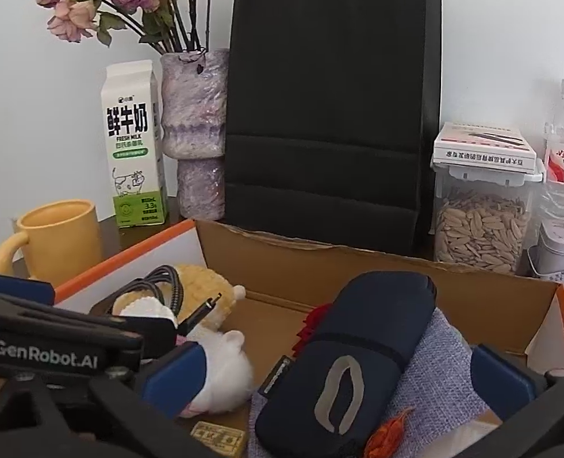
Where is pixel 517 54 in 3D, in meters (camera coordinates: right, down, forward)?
(0.277, -0.217, 0.432)

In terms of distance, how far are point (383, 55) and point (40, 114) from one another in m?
0.908

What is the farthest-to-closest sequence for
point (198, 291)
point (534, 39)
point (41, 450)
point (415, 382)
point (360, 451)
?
point (534, 39) → point (198, 291) → point (415, 382) → point (360, 451) → point (41, 450)

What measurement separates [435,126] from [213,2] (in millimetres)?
411

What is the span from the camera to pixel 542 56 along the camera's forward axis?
41.5cm

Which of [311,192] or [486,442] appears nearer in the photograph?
[486,442]

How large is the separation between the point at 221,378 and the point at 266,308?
14.0 cm

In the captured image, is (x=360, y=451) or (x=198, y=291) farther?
(x=198, y=291)

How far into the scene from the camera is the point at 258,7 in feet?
1.560

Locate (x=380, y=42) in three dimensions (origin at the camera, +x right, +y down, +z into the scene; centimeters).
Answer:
(9.8, -19.6, 41.0)

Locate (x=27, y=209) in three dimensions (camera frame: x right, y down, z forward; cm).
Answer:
(-75.6, -6.4, 110.5)

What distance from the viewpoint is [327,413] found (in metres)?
0.195

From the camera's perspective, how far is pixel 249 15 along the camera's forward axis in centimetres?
48.3

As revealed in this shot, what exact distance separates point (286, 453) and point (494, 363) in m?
0.130

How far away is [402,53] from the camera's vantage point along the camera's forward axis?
399 millimetres

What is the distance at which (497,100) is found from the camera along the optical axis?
0.462 metres

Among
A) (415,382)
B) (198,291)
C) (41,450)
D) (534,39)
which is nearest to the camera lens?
(41,450)

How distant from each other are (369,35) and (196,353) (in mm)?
397

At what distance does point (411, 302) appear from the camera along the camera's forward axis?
0.245m

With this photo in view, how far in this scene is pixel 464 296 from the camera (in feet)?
0.979

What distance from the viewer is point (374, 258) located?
1.063 ft

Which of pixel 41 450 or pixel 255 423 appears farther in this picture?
pixel 255 423

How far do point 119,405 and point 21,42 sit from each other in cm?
122.1
